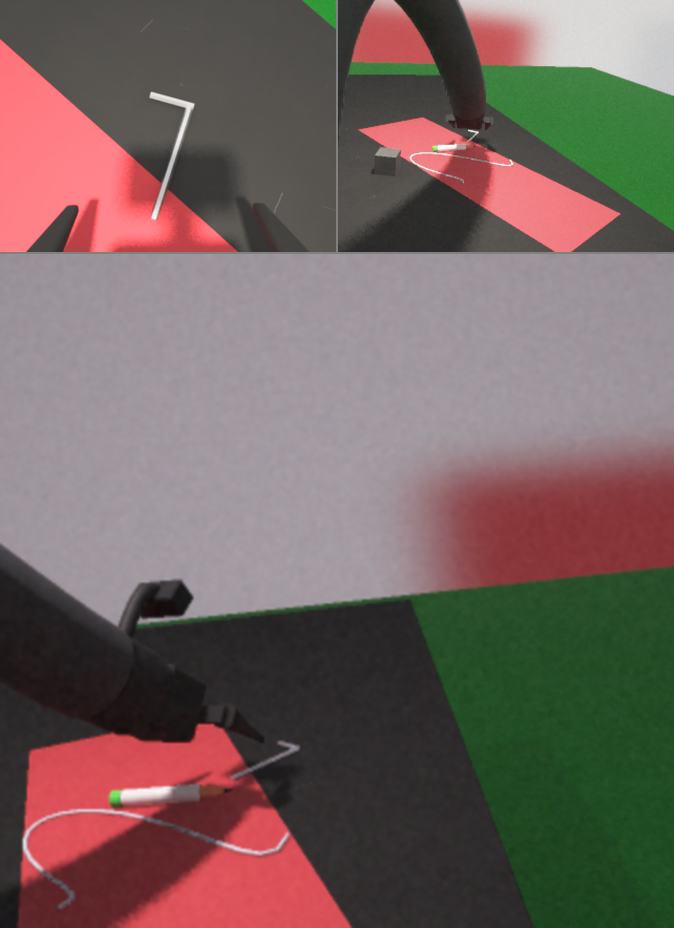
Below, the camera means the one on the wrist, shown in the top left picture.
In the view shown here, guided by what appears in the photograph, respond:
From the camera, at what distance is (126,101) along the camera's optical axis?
0.727ft

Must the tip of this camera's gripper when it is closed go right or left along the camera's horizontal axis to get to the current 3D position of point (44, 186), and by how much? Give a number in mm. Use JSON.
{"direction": "left", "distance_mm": 73}

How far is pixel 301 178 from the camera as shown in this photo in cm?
19.8

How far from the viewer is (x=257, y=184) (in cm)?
19.3

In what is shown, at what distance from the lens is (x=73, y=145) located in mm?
200

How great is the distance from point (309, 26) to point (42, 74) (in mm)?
233

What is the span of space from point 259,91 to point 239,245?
11.5 centimetres

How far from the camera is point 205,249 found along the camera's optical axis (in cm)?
17.0

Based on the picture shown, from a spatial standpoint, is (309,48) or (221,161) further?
(309,48)

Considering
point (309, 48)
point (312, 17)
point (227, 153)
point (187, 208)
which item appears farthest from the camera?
point (312, 17)

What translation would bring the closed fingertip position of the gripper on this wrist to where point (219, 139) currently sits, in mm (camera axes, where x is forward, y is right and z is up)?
(74, 36, 27)

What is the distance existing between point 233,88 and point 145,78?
0.067 metres

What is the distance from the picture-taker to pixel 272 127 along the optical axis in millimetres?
218

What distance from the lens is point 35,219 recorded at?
173mm

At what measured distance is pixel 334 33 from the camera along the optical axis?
0.276 m

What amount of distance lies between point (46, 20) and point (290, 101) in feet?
0.689

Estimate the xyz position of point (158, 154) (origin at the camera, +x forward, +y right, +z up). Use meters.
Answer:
(0.201, -0.006, -0.018)

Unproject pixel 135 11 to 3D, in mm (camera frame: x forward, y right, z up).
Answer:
(276, -29, 103)

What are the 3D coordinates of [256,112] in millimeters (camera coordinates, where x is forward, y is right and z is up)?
(224, 64, 10)

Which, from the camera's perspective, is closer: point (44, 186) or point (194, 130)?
point (44, 186)

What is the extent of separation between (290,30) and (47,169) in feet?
0.760

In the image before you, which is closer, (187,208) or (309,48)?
(187,208)

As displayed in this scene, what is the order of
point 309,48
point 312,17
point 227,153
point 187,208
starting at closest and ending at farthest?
point 187,208 < point 227,153 < point 309,48 < point 312,17

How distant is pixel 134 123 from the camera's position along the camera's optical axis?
21.2 centimetres

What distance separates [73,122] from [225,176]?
0.352 ft

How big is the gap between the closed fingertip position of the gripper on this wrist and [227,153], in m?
0.081
